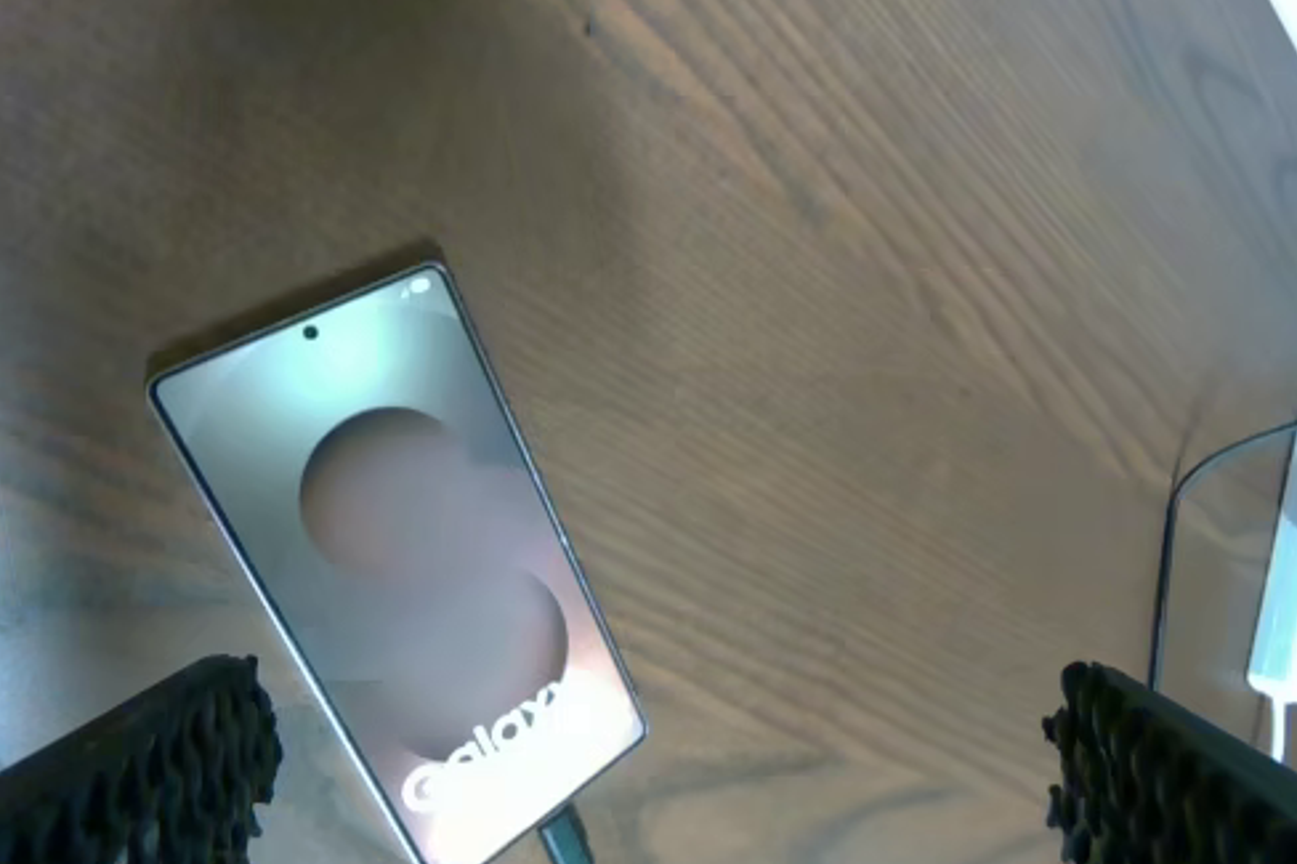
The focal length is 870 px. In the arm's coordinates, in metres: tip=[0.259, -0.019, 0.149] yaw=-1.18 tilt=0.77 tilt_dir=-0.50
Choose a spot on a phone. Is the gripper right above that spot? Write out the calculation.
Phone: at (341, 426)
Where the gripper would land: (310, 534)
Offset right in the picture ≈ 0.007 m
Offset up in the picture ≈ 0.027 m
Picture right, in the arm's axes = (cos(yaw), sin(yaw)) = (cos(-1.18), sin(-1.18)) = (0.381, -0.925)
Picture up, in the arm's axes = (-sin(yaw), cos(yaw)) = (0.925, 0.381)
Move = offset right × picture right + offset up × picture up = 0.007 × (0.381, -0.925) + 0.027 × (0.925, 0.381) = (0.028, 0.004) m
Target = tip + move = (0.259, -0.019) + (0.028, 0.004) = (0.287, -0.015) m
Distance to move = √(0.028² + 0.004²) = 0.028 m
Lined up (within 0.02 m)? 0.028 ≥ 0.02, so no
